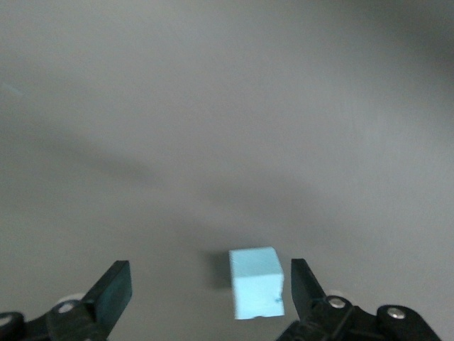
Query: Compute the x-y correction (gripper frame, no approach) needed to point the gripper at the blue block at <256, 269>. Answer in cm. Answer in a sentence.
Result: In gripper coordinates, pointing the fingers straight at the blue block at <256, 269> calls for a shift of 4 cm right and 7 cm down.
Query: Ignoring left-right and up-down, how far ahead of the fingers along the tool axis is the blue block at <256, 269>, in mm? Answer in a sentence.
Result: Measured along the approach axis, the fingertips are short of the blue block at <256, 269> by 156 mm.
